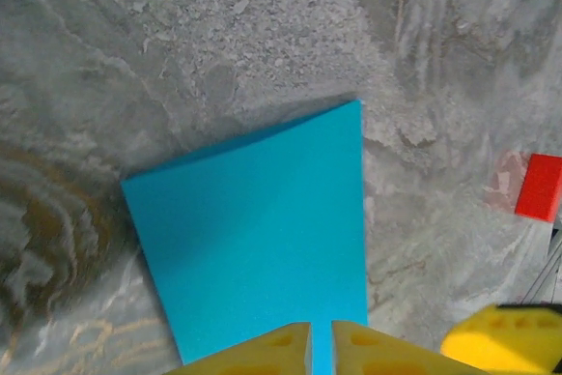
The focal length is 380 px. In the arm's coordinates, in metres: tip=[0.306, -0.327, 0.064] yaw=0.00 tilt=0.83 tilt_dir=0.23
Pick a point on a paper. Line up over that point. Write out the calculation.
Paper: pixel (249, 221)
Spot straight below the gripper: (214, 278)
Offset right in the image ≈ 0.015 m
Offset up in the image ≈ 0.016 m
Image right, in the arm's axes = (cos(yaw), sin(yaw)) = (cos(0.00), sin(0.00)) = (1.000, 0.000)
Image up, in the arm's axes = (-sin(yaw), cos(yaw)) = (0.000, 1.000)
Move = offset right × image right + offset up × image up = 0.015 × (1.000, 0.000) + 0.016 × (0.000, 1.000) = (0.015, 0.016) m
New position = tip + move = (0.306, -0.327) + (0.015, 0.016) = (0.321, -0.311) m
Distance to move = √(0.015² + 0.016²) = 0.022 m
Lined up already (within 0.02 m)? 0.022 ≥ 0.02, so no
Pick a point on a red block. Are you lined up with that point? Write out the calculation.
Red block: pixel (542, 192)
Spot straight below the gripper: (214, 278)
Offset right in the image ≈ 0.335 m
Offset up in the image ≈ -0.033 m (measured in the arm's xy plane; from this camera angle, the point appears above the landing spot)
Image right, in the arm's axes = (cos(yaw), sin(yaw)) = (cos(0.00), sin(0.00)) = (1.000, 0.000)
Image up, in the arm's axes = (-sin(yaw), cos(yaw)) = (0.000, 1.000)
Move = offset right × image right + offset up × image up = 0.335 × (1.000, 0.000) + (-0.033) × (0.000, 1.000) = (0.335, -0.033) m
New position = tip + move = (0.306, -0.327) + (0.335, -0.033) = (0.641, -0.360) m
Distance to move = √(0.335² + (-0.033)²) = 0.337 m
Lined up (within 0.02 m)? 0.337 ≥ 0.02, so no
